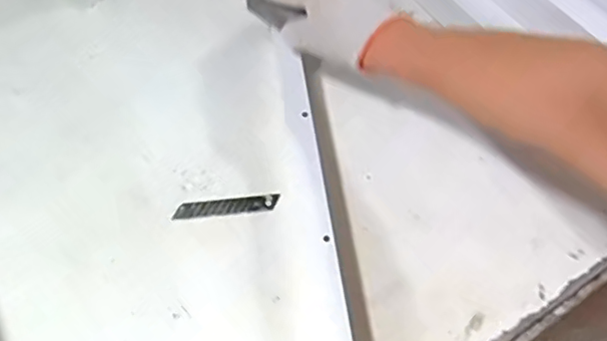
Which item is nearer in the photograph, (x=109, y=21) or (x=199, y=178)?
(x=199, y=178)

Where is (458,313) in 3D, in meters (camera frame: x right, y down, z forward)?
(0.130, 0.120, 0.479)

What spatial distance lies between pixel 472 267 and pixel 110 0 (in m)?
0.53

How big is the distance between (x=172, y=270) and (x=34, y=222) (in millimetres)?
145

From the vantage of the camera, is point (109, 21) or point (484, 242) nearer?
point (484, 242)

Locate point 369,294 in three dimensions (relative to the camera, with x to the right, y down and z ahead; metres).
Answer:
(0.057, 0.107, 0.494)

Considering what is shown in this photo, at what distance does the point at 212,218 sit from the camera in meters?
0.54

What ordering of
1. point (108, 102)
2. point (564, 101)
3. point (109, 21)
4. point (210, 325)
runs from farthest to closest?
point (109, 21), point (108, 102), point (210, 325), point (564, 101)

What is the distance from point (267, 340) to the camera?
1.572 ft

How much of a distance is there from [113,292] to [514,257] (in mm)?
356

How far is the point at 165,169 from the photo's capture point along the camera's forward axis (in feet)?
1.86

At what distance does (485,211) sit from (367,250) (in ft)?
0.38

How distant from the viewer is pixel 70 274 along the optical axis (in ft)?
1.68

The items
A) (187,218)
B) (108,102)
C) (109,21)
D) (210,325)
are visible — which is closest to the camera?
(210,325)

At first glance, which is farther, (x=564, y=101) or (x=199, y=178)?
(x=199, y=178)

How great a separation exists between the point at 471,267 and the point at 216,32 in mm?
372

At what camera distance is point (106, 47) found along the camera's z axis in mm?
660

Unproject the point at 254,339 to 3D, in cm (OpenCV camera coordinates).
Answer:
(-4.1, 14.2, 48.1)

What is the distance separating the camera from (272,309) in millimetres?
491

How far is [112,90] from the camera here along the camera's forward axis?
625 mm

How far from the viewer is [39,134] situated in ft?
1.96

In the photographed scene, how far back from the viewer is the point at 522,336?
1.586 ft

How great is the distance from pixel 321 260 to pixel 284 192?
0.08 m
